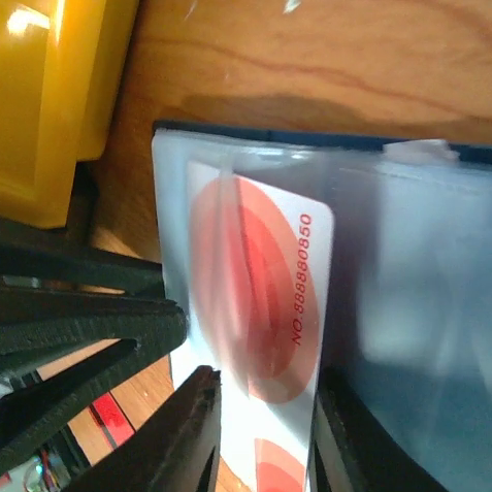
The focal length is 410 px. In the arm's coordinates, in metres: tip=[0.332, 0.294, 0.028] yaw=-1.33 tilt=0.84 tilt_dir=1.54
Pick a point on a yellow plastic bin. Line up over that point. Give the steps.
Yellow plastic bin: at (28, 71)
Going straight down, the gripper lands at: (271, 383)
Error right in the picture ≈ -0.068 m
Error up in the picture ≈ 0.073 m
Picture right, in the arm's axes = (cos(yaw), sin(yaw)) = (cos(-1.33), sin(-1.33)) = (0.238, -0.971)
Picture up, in the arm's axes = (-sin(yaw), cos(yaw)) = (0.971, 0.238)
Move = error right × picture right + error up × picture up = -0.068 × (0.238, -0.971) + 0.073 × (0.971, 0.238) = (0.055, 0.083) m
Goal = tip + move = (0.332, 0.294) + (0.055, 0.083) = (0.387, 0.377) m
Length of the move = √(0.055² + 0.083²) = 0.100 m
Lined up to begin with (within 0.02 m)? 0.100 ≥ 0.02, so no
